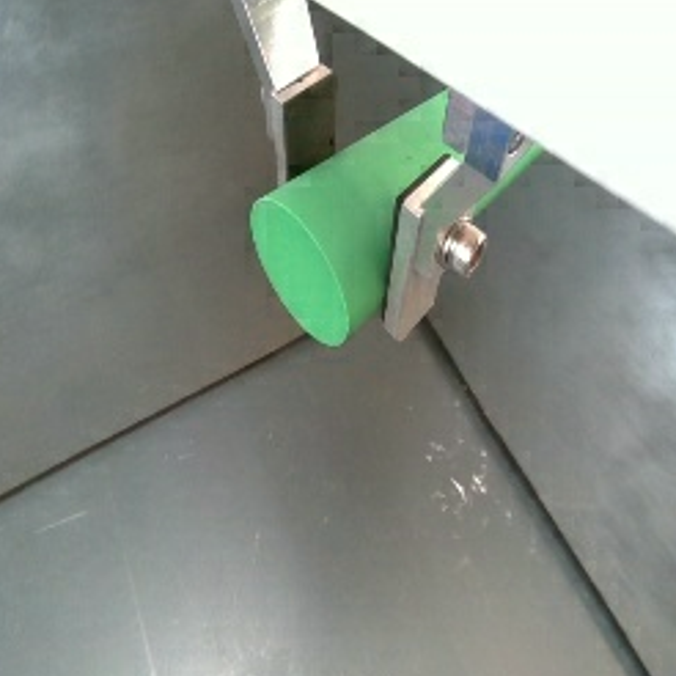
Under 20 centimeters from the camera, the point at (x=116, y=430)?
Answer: no
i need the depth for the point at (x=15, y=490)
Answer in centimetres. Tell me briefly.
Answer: The estimated depth of the point at (x=15, y=490) from the camera is 26.8 centimeters.
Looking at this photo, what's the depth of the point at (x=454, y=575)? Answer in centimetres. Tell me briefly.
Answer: From the viewpoint of this photo, the point at (x=454, y=575) is 27.6 centimeters away.
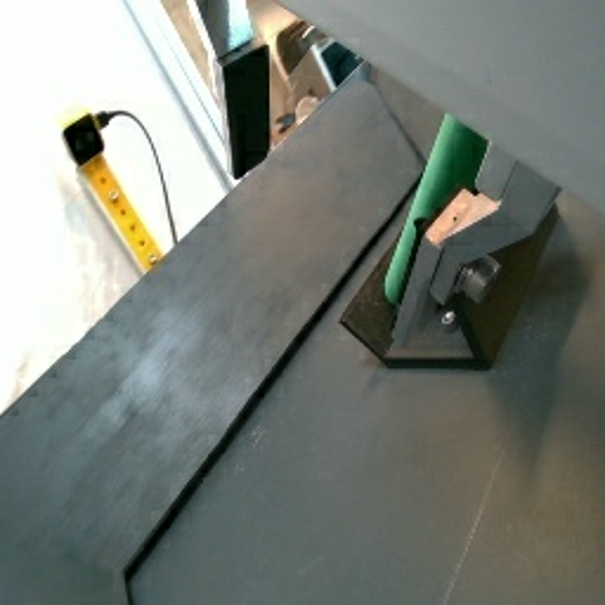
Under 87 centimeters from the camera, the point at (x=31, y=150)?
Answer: yes
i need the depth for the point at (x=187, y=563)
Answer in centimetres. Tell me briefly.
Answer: The estimated depth of the point at (x=187, y=563) from the camera is 26.8 centimeters.
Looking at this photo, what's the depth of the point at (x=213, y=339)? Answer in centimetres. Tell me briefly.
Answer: From the viewpoint of this photo, the point at (x=213, y=339) is 40.7 centimeters away.
